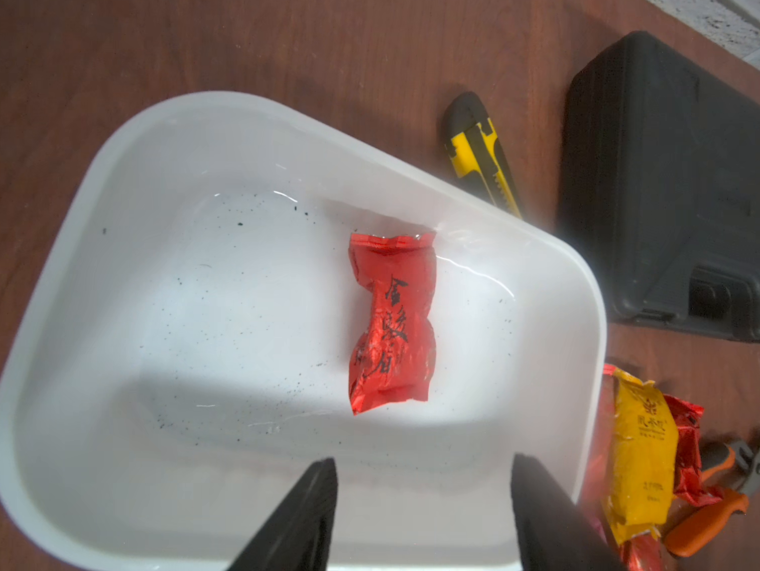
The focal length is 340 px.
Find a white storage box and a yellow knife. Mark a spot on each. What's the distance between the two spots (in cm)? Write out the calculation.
White storage box: at (108, 230), depth: about 12.5 cm
Yellow knife: at (478, 151), depth: about 23.2 cm
Offset across the image: about 16.7 cm
Depth offset = 23.2 - 12.5 = 10.7 cm
Straight-line distance = sqrt(offset across the image^2 + depth offset^2) = sqrt(16.7^2 + 10.7^2) = 19.8 cm
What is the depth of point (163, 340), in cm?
17.1
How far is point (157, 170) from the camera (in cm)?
14.1
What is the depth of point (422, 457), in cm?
22.0
